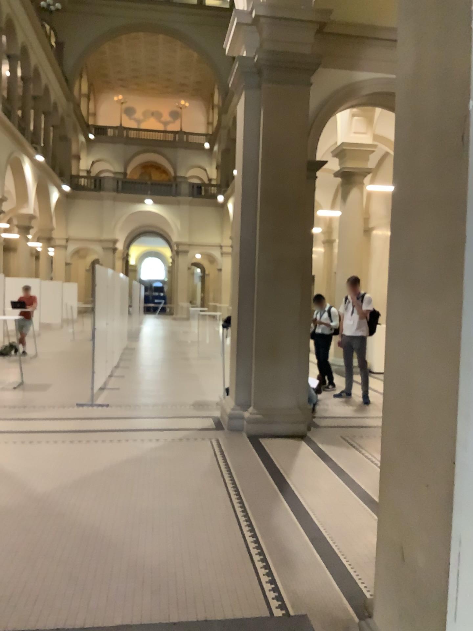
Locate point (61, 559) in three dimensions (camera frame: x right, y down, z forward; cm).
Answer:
(-99, 143, 303)

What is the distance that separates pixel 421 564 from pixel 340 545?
5.57 ft

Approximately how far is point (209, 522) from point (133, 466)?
4.40 ft

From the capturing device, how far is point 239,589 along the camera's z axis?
277 centimetres

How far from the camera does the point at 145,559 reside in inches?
120

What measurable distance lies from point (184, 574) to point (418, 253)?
2166mm

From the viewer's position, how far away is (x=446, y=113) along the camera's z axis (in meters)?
1.65

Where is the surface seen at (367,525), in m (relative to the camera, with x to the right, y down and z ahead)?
(0.90, 1.48, 3.62)

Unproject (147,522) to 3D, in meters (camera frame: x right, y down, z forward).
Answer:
(-0.59, 1.43, 3.55)

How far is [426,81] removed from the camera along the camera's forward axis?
1.79 m

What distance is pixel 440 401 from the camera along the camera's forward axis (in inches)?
65.0

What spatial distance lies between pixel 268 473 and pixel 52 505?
71.4 inches

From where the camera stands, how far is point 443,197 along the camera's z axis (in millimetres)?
1671

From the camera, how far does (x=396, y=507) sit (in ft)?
6.34

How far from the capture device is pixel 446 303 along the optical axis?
167 cm

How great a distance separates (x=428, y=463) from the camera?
170cm
